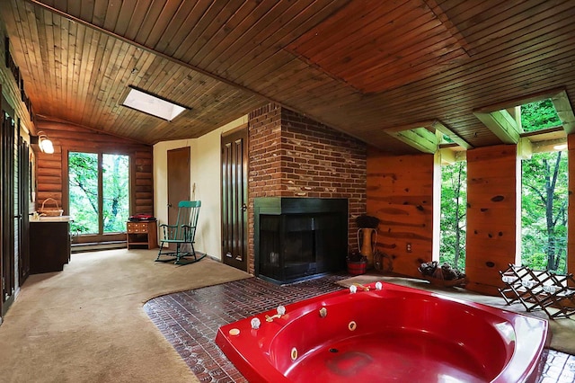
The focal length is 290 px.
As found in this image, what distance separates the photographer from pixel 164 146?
6.56 metres

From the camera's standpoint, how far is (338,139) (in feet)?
14.3

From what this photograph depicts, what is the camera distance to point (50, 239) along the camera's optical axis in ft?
14.0

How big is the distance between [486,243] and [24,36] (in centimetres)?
560

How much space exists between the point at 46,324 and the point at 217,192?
9.77ft

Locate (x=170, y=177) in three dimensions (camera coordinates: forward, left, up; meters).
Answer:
(6.39, 2.58, 0.31)

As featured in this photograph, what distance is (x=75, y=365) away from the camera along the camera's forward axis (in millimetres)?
1836

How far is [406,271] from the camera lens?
4.19 m

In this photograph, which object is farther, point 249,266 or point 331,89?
point 249,266

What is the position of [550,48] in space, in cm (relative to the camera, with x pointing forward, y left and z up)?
(190, -171, 93)

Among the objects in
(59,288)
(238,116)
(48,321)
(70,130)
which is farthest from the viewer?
(70,130)

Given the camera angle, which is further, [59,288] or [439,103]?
[59,288]

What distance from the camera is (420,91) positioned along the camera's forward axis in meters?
2.68

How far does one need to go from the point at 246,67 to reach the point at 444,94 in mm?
1855

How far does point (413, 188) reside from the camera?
13.6ft

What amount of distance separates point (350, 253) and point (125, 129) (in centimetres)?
518

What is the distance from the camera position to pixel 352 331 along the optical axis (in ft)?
8.11

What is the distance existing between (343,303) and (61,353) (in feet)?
6.74

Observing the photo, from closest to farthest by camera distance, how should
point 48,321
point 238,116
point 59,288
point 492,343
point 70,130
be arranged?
1. point 492,343
2. point 48,321
3. point 59,288
4. point 238,116
5. point 70,130

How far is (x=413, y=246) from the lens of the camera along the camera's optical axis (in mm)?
4113

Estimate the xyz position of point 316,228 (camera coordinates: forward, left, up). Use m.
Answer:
(4.10, -0.41, -0.53)

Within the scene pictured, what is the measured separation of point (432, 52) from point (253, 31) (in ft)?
4.43

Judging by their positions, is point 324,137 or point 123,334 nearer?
point 123,334
